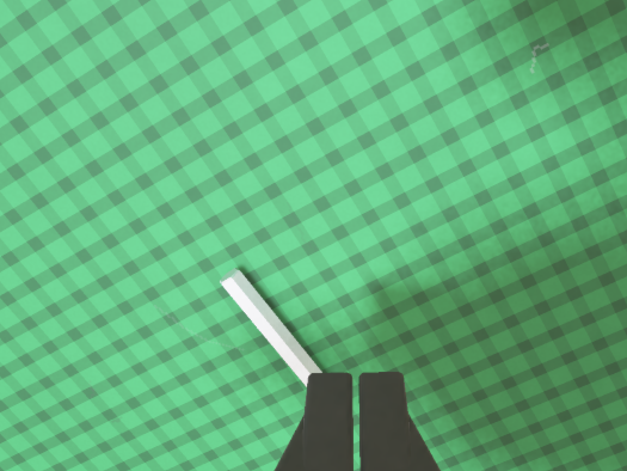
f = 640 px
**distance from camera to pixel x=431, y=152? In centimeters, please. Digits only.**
13.7

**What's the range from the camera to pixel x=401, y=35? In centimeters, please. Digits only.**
12.7

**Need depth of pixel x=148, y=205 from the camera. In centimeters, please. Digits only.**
14.9

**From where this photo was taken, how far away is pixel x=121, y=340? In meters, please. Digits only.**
0.166

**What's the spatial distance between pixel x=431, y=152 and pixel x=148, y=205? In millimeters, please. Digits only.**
65

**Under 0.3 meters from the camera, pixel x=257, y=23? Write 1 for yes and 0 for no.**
1

